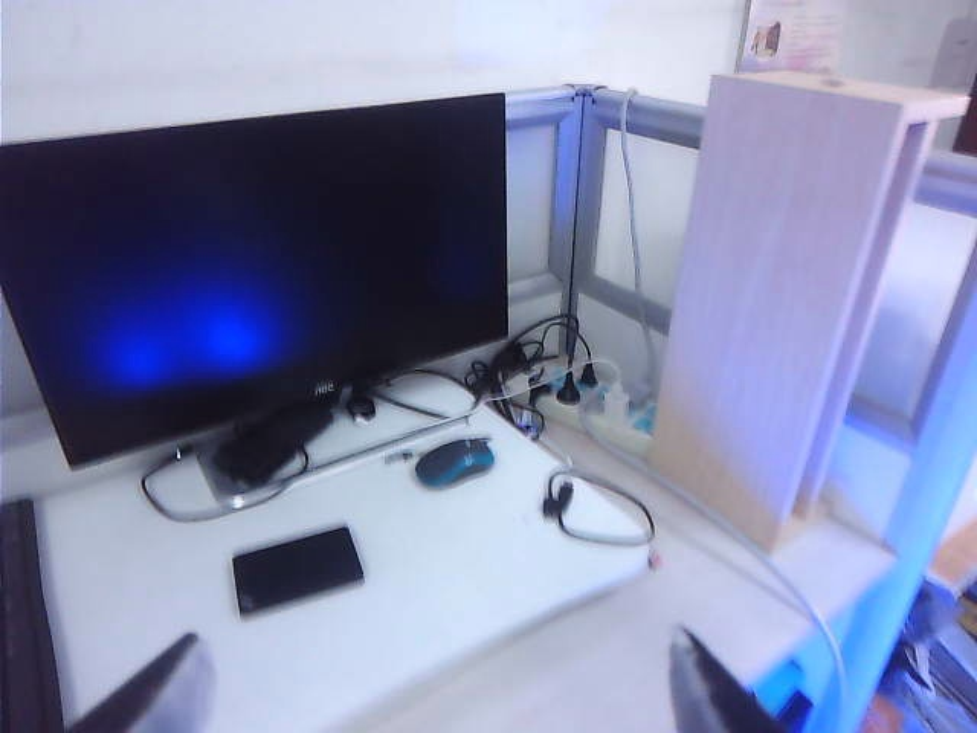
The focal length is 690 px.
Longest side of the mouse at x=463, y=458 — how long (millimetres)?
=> 93 millimetres
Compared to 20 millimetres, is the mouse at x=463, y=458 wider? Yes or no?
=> yes
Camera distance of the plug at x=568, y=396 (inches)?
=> 40.7 inches
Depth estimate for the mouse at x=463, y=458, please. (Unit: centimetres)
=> 82.4 centimetres
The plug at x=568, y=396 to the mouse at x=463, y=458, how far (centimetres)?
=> 26.5 centimetres
